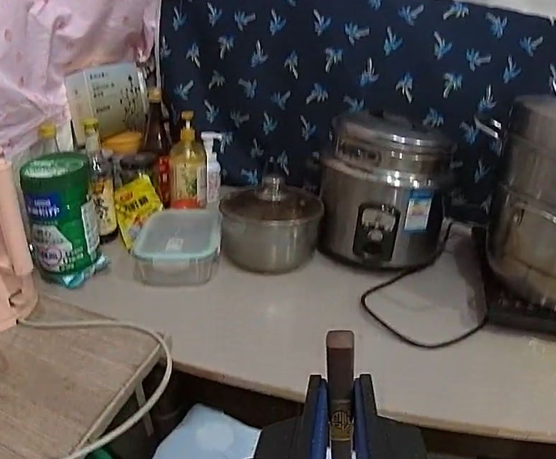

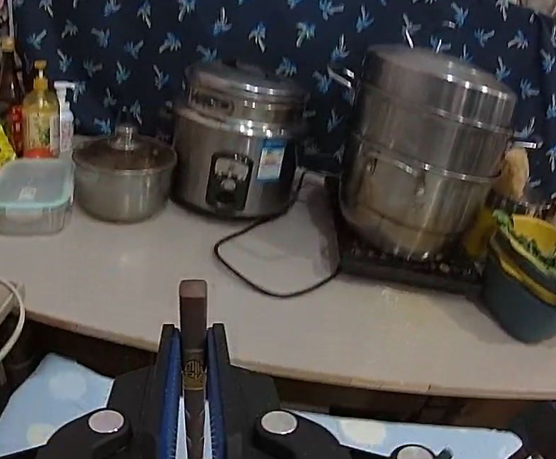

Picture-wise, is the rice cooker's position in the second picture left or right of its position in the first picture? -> left
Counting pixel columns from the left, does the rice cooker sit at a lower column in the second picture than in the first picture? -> yes
